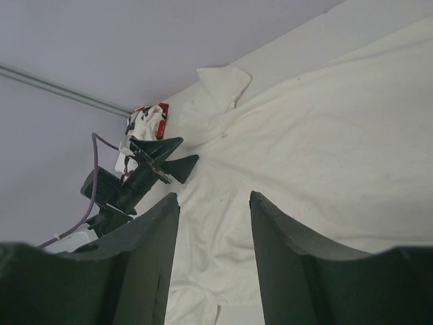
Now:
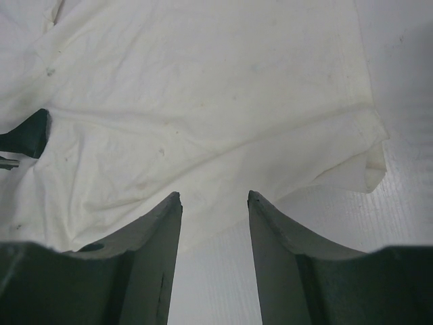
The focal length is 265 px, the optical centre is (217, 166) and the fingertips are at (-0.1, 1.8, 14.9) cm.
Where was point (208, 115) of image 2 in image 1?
[338, 203]
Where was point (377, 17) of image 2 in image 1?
out of view
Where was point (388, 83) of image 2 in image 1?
out of view
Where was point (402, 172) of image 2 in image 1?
out of view
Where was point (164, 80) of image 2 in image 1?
[307, 164]
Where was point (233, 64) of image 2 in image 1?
[368, 169]
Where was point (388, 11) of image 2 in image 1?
out of view
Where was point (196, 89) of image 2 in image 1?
[332, 179]
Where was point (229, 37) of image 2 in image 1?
[369, 146]
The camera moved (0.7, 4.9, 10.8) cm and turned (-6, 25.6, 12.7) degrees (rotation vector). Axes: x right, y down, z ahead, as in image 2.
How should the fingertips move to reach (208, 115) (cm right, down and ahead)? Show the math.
Same point in image 1: (338, 203)
Lens distortion: small
Corrected for the turn = (338, 203) rotated by (6, -25.6, -12.7) degrees = (214, 160)
Disparity in y = 160 - 115 = 45 px
Pixels from centre = 160 - 166 = -6 px
Depth = (focal length * move down - pixels from centre * move ahead) / disparity = (265 * 4.9 - (-6) * 10.8) / 45 = (1298.5 - (-64.8)) / 45 = 1363.3 / 45 = 30.3 cm
Right of the camera = (x - centre x) * depth / focal length = (208 - 217) * 30.3 / 265 = -1.0 cm
Down from the camera = (y - centre y) * depth / focal length = (115 - 166) * 30.3 / 265 = -5.8 cm
Offset = (right, down, depth) - fingertips = (-1.0, -5.8, 30.3) - (-0.1, 1.8, 14.9) = (-0.9, -7.6, 15.4) cm
Between the fingers? no
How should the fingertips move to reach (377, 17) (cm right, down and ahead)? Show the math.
Same point in image 1: out of view, so can't triangulate
Estimated depth: about 23.0 cm
Right of the camera: about 14.1 cm
Down from the camera: about -13.0 cm
Offset = (right, down, depth) - fingertips = (14.1, -13.0, 23.0) - (-0.1, 1.8, 14.9) = (14.2, -14.8, 8.1) cm
Between the fingers? no
